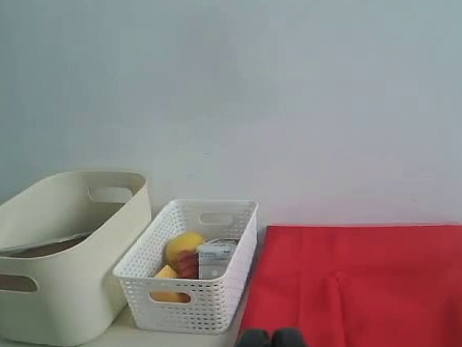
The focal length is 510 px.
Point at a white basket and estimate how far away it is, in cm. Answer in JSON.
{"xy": [226, 219], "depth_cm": 80.5}
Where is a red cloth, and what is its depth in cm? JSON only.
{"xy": [399, 312], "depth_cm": 63.5}
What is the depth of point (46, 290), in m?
0.604
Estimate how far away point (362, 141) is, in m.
0.712
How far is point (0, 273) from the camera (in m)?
0.630
